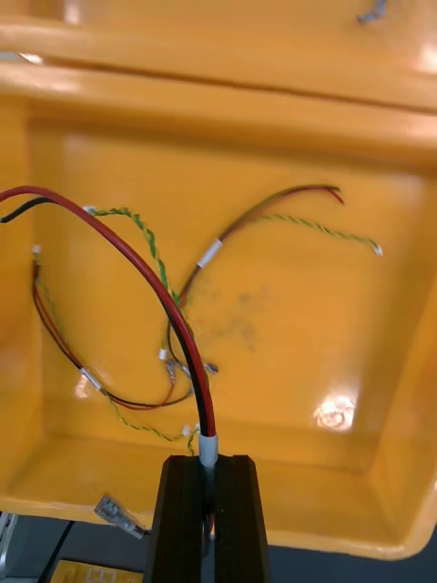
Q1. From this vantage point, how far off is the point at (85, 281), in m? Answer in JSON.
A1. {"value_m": 0.273}

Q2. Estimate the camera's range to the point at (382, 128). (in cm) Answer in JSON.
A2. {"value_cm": 17.3}

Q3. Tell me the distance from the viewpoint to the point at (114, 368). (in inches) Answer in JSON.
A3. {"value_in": 11.7}

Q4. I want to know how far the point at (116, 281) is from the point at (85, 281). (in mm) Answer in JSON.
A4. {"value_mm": 25}

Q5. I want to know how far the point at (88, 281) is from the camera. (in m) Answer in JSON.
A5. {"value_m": 0.273}

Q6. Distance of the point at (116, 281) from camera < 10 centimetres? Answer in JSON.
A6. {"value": false}

